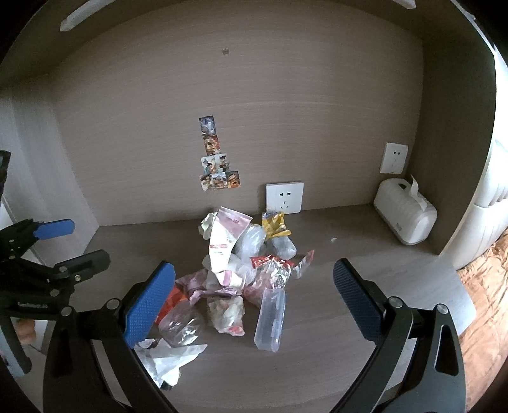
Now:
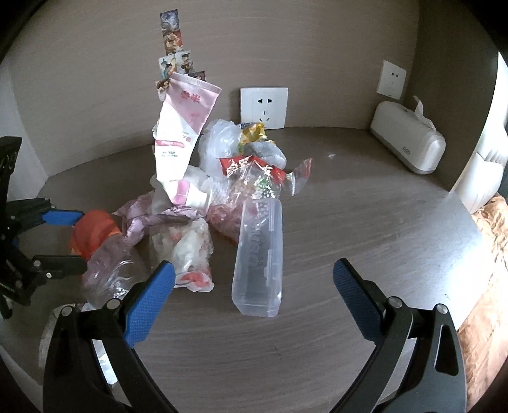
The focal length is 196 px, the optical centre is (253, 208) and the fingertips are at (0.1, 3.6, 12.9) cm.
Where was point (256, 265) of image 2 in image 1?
[268, 325]
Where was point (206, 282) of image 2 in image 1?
[240, 331]
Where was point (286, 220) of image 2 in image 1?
[291, 295]
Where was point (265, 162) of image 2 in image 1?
[280, 257]
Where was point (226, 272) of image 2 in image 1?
[252, 325]
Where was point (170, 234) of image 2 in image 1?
[221, 304]
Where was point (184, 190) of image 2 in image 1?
[228, 277]
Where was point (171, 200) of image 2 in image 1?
[220, 283]
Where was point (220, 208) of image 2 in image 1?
[250, 288]
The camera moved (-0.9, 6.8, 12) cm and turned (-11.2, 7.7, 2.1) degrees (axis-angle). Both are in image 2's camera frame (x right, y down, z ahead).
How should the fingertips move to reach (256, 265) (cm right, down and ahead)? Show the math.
Same point in image 1: (268, 325)
Lens distortion: too large to triangulate
Depth ≈ 12.2 cm
Right of the camera = (x − centre x) × depth ÷ focal length = (256 − 253) × 12.2 ÷ 196 = 0.2 cm
Down from the camera = (y − centre y) × depth ÷ focal length = (265 − 208) × 12.2 ÷ 196 = 3.5 cm
Offset = (right, down, depth) − fingertips = (0.2, 3.5, 12.2) − (0.1, 3.6, 12.9) = (0.1, -0.1, -0.7) cm
Between the fingers? yes
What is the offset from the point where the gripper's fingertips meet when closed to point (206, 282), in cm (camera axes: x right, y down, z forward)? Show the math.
Same point in image 1: (240, 331)
Lens distortion: too large to triangulate
Depth ≈ 13.4 cm
Right of the camera ≈ -3.4 cm
Down from the camera ≈ 5.4 cm
Offset = (right, down, depth) − fingertips = (-3.4, 5.4, 13.4) − (0.1, 3.6, 12.9) = (-3.5, 1.8, 0.5) cm
Between the fingers? no
